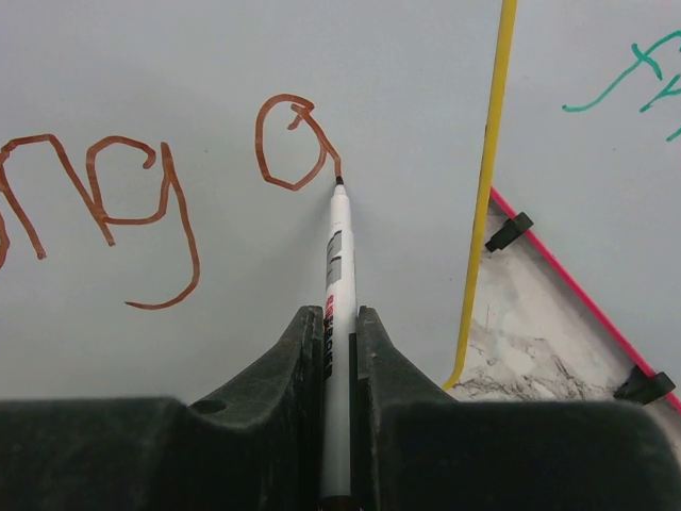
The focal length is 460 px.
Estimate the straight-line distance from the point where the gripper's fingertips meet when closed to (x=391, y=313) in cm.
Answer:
9.6

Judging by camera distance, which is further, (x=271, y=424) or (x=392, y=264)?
(x=392, y=264)

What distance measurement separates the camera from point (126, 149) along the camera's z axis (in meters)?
0.169

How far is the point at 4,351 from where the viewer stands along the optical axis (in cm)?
20.3

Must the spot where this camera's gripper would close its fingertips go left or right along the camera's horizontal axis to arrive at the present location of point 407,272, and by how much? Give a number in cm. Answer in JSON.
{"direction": "right", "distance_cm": 3.2}

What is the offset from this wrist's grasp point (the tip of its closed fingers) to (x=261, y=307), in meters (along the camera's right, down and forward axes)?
(-0.038, 0.004, 0.071)

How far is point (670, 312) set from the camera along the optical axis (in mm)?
305

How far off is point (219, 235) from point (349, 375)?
103 millimetres

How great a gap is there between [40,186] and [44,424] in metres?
0.166

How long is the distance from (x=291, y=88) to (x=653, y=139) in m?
0.256

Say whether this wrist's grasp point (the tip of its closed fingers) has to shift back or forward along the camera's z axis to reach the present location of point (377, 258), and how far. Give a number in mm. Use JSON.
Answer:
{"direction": "forward", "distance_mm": 70}

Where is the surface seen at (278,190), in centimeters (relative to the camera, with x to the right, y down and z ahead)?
(-2.5, -2.7, 19.0)

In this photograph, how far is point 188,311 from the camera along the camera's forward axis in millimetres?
213

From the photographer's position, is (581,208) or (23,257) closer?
(23,257)

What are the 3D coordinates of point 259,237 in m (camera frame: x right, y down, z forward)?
(-0.035, -0.007, 0.200)

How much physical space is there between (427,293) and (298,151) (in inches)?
4.06

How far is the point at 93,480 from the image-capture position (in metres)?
0.031

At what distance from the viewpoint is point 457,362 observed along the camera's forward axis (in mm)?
279

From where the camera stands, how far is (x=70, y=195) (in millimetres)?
174

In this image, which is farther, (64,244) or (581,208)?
(581,208)

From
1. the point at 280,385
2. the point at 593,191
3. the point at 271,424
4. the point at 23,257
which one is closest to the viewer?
the point at 271,424

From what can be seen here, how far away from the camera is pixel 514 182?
0.347m

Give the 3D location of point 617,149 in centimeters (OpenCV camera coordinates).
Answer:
(18.9, -7.2, 30.5)

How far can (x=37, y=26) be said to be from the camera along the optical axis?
0.144m

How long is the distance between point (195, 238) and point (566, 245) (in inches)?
10.55

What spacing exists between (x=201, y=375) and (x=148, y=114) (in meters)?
0.130

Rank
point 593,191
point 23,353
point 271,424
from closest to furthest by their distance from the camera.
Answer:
point 271,424
point 23,353
point 593,191
